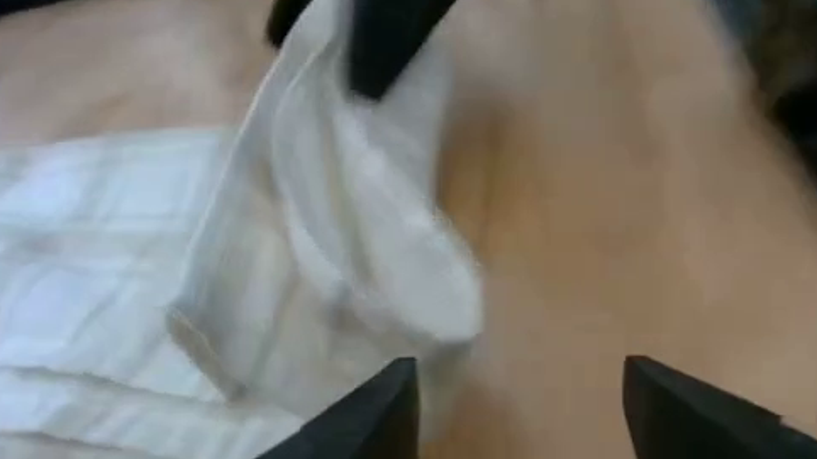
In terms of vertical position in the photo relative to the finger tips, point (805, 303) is further up.
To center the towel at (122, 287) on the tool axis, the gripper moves 16 cm left and 2 cm down.
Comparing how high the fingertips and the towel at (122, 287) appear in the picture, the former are lower.
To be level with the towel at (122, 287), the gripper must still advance 12 cm.
